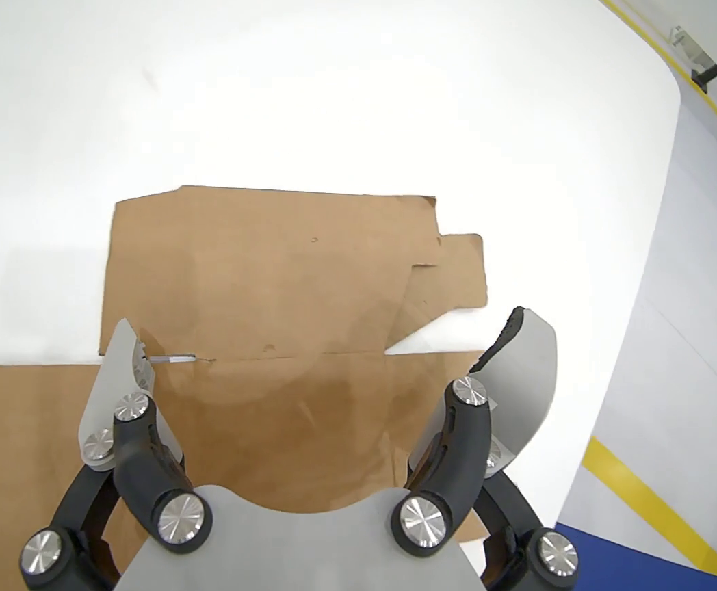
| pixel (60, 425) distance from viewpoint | 0.103 m |
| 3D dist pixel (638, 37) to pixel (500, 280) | 0.358 m |
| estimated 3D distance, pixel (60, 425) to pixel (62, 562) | 0.070 m |
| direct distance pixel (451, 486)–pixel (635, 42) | 0.454 m |
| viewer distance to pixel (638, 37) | 0.326 m |
